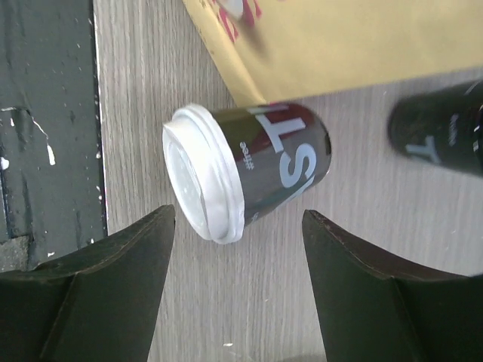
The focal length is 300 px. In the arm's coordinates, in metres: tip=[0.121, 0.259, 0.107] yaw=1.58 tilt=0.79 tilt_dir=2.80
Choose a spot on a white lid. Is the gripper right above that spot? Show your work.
White lid: at (204, 176)
Where the gripper would land: (232, 212)
Error right in the image: about -0.015 m
Error up in the image: about 0.020 m
Image right, in the arm's axes = (cos(yaw), sin(yaw)) = (cos(1.58), sin(1.58)) = (-0.009, 1.000)
Image up, in the arm's axes = (-sin(yaw), cos(yaw)) = (-1.000, -0.009)
Move = error right * image right + error up * image up = -0.015 * (-0.009, 1.000) + 0.020 * (-1.000, -0.009) = (-0.020, -0.015) m
Target = tip + move = (0.121, 0.259) + (-0.020, -0.015) = (0.101, 0.244) m
Length of the move = sqrt((-0.020)^2 + (-0.015)^2) = 0.025 m
Lined up (within 0.02 m)? 0.025 >= 0.02, so no
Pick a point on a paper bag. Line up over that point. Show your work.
Paper bag: at (289, 49)
Where the gripper would land: (232, 212)
Error right in the image: about 0.016 m
Error up in the image: about 0.077 m
Image right, in the arm's axes = (cos(yaw), sin(yaw)) = (cos(1.58), sin(1.58)) = (-0.009, 1.000)
Image up, in the arm's axes = (-sin(yaw), cos(yaw)) = (-1.000, -0.009)
Move = error right * image right + error up * image up = 0.016 * (-0.009, 1.000) + 0.077 * (-1.000, -0.009) = (-0.077, 0.015) m
Target = tip + move = (0.121, 0.259) + (-0.077, 0.015) = (0.044, 0.274) m
Length of the move = sqrt((-0.077)^2 + 0.015^2) = 0.078 m
Lined up already (within 0.02 m)? 0.078 >= 0.02, so no
